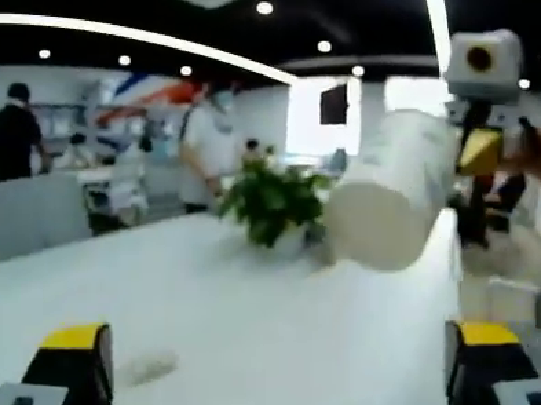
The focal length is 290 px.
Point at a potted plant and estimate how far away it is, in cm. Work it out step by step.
Location: (274, 200)
Opposite edges: (259, 246), (283, 168)
Apparent span = √((283 - 259)² + (246 - 168)²) = 82 px
Real span ≈ 24.6 cm
Depth = focal length · real span / apparent span = 290 · 24.6 / 82 = 87.0 cm
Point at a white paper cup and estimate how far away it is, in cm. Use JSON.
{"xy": [393, 190], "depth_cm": 11.7}
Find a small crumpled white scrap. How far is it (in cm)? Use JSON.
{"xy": [152, 365], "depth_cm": 41.6}
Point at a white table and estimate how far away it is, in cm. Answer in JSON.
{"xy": [76, 289], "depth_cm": 61.2}
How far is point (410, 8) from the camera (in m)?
2.69
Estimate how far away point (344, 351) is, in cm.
48.5
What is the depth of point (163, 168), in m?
2.85
